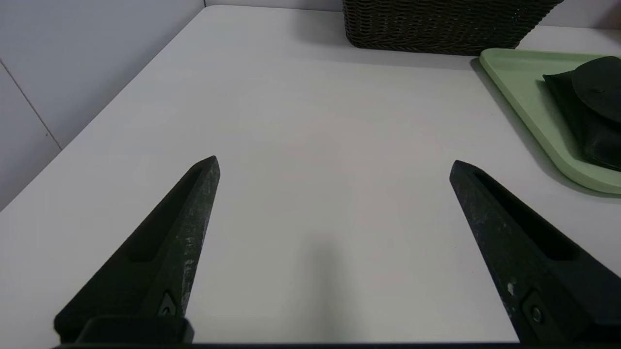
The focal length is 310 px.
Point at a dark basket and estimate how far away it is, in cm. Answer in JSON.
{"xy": [453, 27], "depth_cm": 40.3}
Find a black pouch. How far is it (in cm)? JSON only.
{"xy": [585, 88], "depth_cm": 30.8}
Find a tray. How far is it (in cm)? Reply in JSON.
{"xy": [516, 67], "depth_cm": 41.1}
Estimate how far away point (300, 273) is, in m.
0.191
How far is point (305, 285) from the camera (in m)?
0.185
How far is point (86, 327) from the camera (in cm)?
5.7
